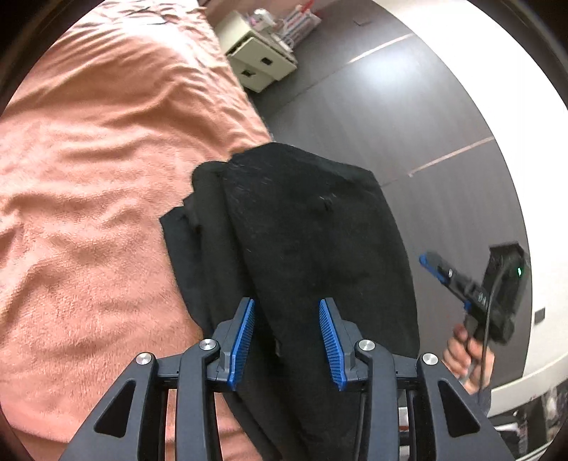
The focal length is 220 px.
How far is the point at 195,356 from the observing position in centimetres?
6.8

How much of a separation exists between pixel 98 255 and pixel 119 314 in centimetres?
4.7

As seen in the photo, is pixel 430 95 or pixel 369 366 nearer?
pixel 369 366

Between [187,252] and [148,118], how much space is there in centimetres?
16.7

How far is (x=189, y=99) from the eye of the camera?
22.1 centimetres

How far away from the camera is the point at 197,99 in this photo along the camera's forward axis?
0.233 m

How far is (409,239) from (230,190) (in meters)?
0.954

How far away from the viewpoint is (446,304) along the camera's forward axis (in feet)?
2.681

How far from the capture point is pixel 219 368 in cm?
6.7

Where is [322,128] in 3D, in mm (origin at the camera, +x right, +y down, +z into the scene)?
(192, -604, 1013)

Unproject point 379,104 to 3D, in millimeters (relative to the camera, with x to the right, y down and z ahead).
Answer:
(446, -671, 816)

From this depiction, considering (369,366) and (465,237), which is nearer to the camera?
(369,366)

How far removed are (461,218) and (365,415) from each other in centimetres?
102.2

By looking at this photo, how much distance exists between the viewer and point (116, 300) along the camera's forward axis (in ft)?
0.397

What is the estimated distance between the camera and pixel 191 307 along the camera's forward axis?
0.486 feet

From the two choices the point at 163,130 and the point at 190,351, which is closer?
the point at 190,351

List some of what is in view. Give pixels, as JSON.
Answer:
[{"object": "black pants", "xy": [305, 241]}, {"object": "bed", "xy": [92, 149]}]

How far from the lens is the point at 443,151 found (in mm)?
708
